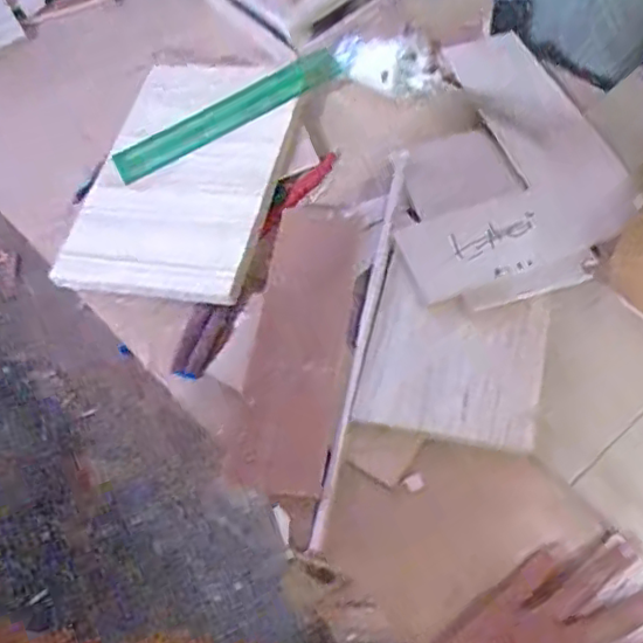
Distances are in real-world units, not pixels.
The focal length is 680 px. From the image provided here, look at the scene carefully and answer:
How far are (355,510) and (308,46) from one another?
522 millimetres

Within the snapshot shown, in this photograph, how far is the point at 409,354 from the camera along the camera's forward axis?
0.562 m

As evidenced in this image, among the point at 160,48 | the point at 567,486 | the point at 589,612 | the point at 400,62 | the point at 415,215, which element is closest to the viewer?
the point at 589,612

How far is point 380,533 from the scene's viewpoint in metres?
0.537

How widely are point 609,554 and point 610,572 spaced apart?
0.044 ft

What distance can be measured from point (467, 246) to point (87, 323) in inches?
58.97

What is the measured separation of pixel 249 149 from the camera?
2.334 feet

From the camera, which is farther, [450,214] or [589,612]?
[450,214]

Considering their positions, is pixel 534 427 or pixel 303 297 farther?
pixel 303 297

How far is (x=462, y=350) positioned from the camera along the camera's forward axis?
21.71 inches

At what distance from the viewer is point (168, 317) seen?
0.700 metres

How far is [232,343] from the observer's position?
2.047ft

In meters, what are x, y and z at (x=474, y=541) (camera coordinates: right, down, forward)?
(0.118, 0.171, 0.517)

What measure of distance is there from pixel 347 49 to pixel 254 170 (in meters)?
0.182

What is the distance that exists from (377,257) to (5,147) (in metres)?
0.881

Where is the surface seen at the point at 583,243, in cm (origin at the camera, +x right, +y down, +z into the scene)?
(22.7, -6.7, 57.9)

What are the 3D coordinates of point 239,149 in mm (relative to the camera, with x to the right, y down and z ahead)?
(-85, -179, 717)

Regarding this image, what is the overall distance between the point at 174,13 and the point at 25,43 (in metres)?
0.209

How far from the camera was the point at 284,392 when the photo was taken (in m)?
0.579

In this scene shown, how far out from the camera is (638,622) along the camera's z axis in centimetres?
44.7

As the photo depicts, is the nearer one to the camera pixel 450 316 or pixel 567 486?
pixel 567 486

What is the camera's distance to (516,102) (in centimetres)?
70.6

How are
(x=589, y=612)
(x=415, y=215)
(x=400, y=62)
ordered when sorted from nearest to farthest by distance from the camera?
(x=589, y=612), (x=415, y=215), (x=400, y=62)
